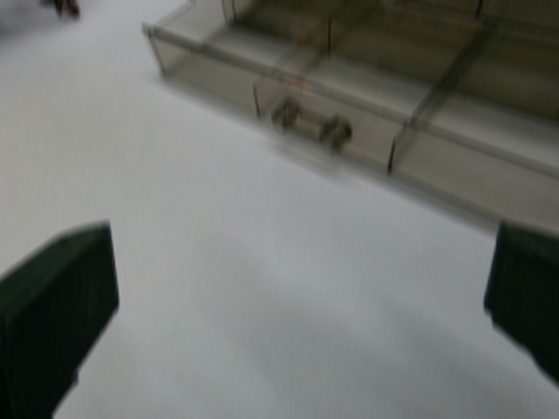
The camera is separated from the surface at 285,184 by 16.3 cm.
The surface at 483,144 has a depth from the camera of 16.7 cm.
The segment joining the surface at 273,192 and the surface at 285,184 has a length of 0.7 cm.
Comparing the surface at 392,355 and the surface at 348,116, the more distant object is the surface at 348,116.
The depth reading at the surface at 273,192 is 16.1 cm.
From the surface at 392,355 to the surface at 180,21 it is 20.4 cm.
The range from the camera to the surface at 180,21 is 21.6 cm.
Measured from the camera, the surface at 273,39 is 23.6 cm away.
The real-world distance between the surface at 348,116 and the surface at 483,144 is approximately 6.4 cm.
